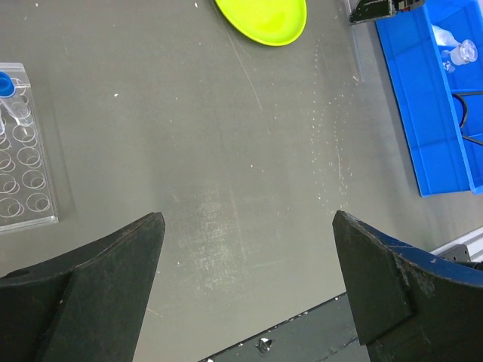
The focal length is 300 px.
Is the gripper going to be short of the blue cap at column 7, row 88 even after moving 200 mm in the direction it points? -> No
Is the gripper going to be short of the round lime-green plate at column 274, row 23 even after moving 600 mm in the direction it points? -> No
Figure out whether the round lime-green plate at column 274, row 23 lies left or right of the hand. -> right
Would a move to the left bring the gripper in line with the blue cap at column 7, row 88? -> Yes
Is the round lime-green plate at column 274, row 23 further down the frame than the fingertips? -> No
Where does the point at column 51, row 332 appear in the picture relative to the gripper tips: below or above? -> Below
